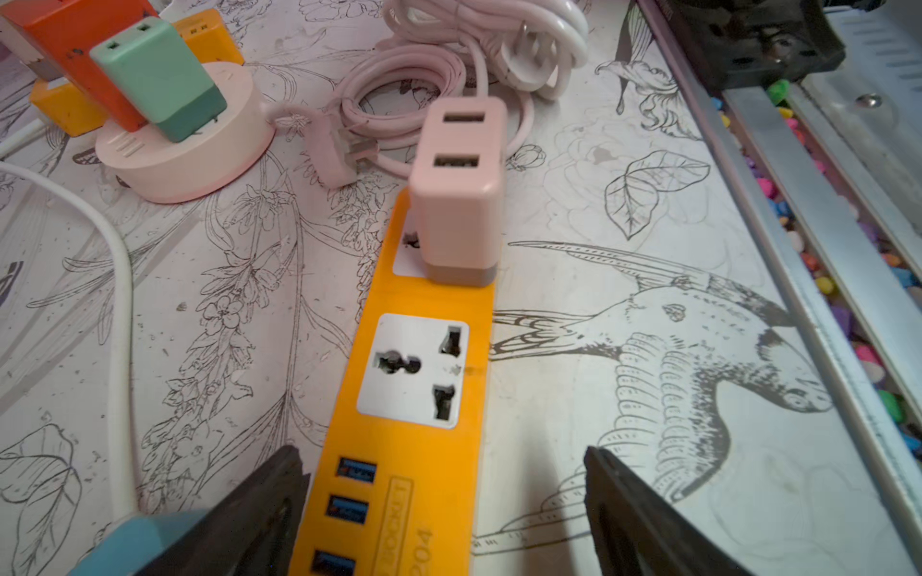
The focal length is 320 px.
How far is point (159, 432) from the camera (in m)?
0.14
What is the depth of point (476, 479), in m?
0.11
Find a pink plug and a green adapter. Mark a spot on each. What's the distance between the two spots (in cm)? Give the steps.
Pink plug: at (456, 199), depth ~ 10.9 cm
Green adapter: at (155, 75), depth ~ 17.1 cm
Gap across the image ~ 17.5 cm
Depth gap = 17.1 - 10.9 = 6.2 cm
Straight-line distance = sqrt(gap across the image**2 + depth gap**2) = sqrt(17.5**2 + 6.2**2) = 18.6 cm
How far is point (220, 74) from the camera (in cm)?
22.3
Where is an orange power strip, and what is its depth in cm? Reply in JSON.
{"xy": [399, 448], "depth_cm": 11.4}
